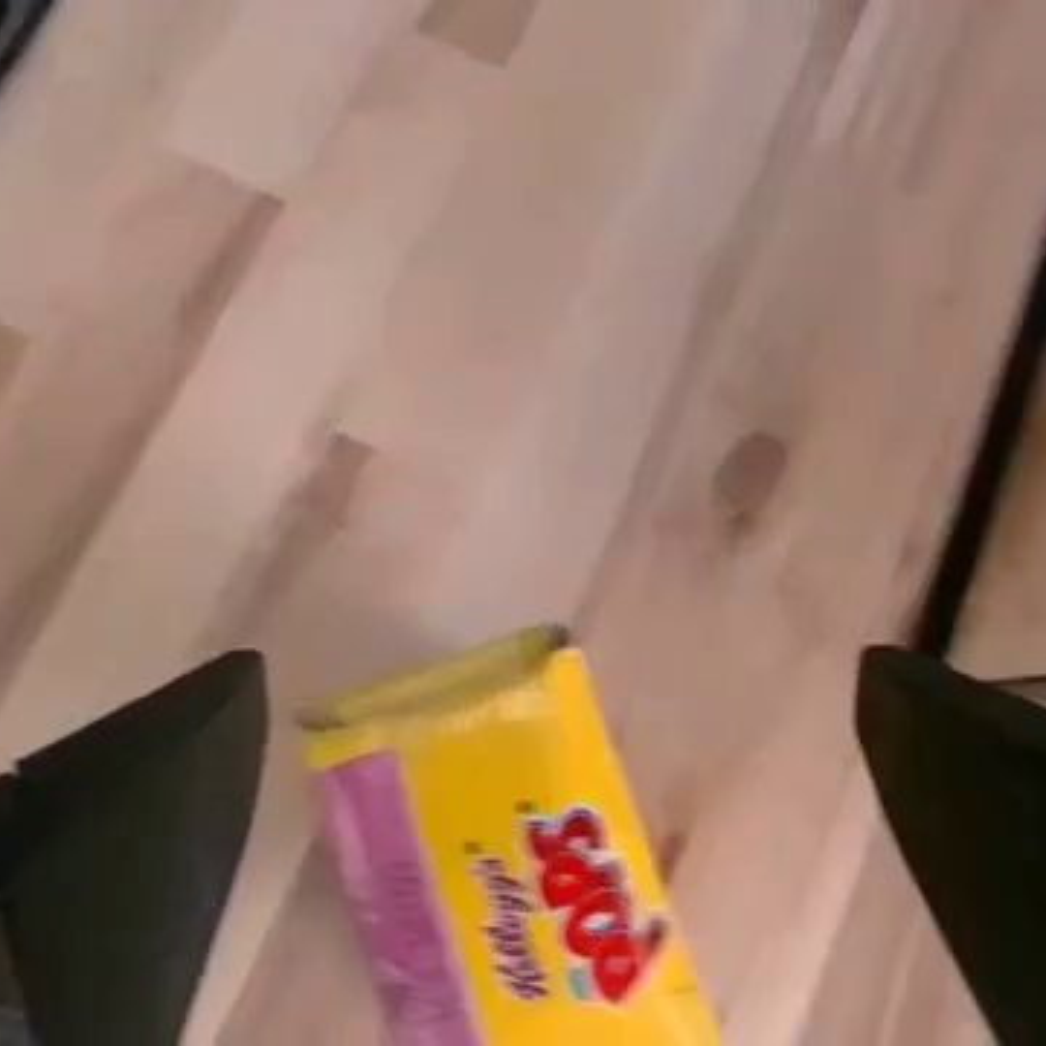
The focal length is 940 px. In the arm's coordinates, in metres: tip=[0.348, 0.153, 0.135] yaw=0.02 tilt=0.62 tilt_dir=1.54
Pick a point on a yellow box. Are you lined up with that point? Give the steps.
Yellow box: at (486, 838)
Where the gripper would land if lowered vertically: (555, 696)
Error right in the picture ≈ -0.009 m
Error up in the picture ≈ -0.019 m
Picture right, in the arm's axes = (cos(yaw), sin(yaw)) = (cos(0.02), sin(0.02)) = (1.000, 0.020)
Picture up, in the arm's axes = (-sin(yaw), cos(yaw)) = (-0.020, 1.000)
Move = error right × picture right + error up × picture up = -0.009 × (1.000, 0.020) + (-0.019) × (-0.020, 1.000) = (-0.009, -0.019) m
Target = tip + move = (0.348, 0.153) + (-0.009, -0.019) = (0.339, 0.134) m
Distance to move = √((-0.009)² + (-0.019)²) = 0.021 m
Lined up (within 0.02 m)? 0.021 ≥ 0.02, so no
